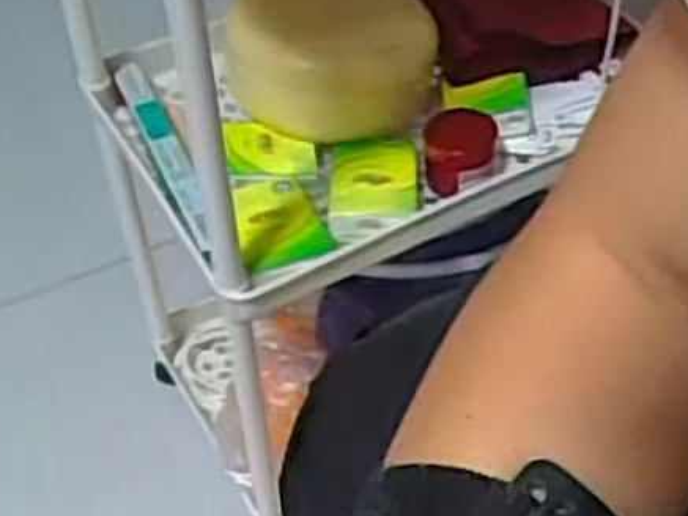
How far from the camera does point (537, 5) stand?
71.9 centimetres

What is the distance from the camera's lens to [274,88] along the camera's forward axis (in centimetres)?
65.8

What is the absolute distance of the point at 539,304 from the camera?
28.7cm

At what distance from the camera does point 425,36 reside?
0.69 meters

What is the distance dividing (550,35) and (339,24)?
0.13m

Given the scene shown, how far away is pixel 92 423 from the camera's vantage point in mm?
924

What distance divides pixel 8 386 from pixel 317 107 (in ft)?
1.44

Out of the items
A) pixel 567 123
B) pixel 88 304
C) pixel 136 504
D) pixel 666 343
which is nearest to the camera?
pixel 666 343

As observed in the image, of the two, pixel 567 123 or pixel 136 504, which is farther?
pixel 136 504

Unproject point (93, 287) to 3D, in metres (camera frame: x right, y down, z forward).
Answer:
(-0.211, 0.025, 1.003)

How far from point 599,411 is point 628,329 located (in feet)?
0.07

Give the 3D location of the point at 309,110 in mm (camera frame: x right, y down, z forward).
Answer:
(-19, -81, 661)

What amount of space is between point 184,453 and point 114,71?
308 mm

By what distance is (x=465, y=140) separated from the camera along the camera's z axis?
657 millimetres

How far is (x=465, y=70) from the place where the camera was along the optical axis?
692 millimetres

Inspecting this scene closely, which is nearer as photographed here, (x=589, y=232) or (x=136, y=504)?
(x=589, y=232)

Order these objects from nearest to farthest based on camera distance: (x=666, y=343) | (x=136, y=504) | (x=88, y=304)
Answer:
1. (x=666, y=343)
2. (x=136, y=504)
3. (x=88, y=304)

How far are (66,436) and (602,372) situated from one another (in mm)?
718

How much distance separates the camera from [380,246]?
625 mm

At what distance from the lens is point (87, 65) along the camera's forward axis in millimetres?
688

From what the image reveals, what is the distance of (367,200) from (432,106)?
93 mm

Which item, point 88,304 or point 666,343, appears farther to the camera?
point 88,304

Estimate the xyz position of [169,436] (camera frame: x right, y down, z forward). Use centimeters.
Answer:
(-13.4, 13.8, 90.1)
